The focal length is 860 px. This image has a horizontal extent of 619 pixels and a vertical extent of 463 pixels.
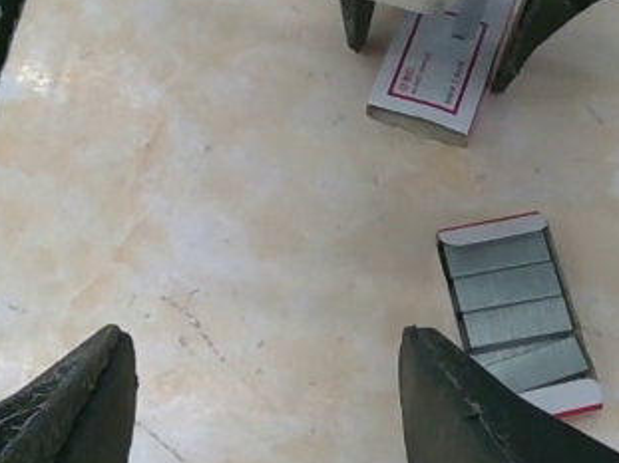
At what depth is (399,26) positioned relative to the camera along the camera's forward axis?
13.53 inches

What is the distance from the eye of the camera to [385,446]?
29.0 cm

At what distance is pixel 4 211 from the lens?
31.5 cm

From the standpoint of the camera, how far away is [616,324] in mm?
306

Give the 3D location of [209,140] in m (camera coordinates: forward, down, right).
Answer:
(0.326, -0.035, -0.038)

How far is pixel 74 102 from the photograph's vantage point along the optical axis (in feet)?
1.08

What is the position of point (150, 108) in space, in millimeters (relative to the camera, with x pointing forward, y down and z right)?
(330, -47, -61)

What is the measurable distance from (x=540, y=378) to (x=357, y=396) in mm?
62

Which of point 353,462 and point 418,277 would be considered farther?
point 418,277

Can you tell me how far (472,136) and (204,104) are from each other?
0.10m

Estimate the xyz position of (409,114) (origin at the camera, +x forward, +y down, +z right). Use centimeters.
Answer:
(32.2, -4.4, 3.7)

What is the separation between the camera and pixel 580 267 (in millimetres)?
313

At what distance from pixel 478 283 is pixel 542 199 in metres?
0.05

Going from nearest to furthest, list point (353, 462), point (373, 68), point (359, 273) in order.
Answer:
point (353, 462) < point (359, 273) < point (373, 68)

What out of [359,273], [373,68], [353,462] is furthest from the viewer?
[373,68]

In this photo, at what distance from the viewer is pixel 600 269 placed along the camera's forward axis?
1.024ft

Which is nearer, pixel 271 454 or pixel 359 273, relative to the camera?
pixel 271 454

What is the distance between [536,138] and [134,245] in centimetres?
15.6

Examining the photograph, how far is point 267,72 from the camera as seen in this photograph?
1.105 ft

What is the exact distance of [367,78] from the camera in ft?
1.10

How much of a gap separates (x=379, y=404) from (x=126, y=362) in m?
0.16

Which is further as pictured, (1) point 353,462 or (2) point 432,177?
(2) point 432,177

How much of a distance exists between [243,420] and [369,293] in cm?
6.3
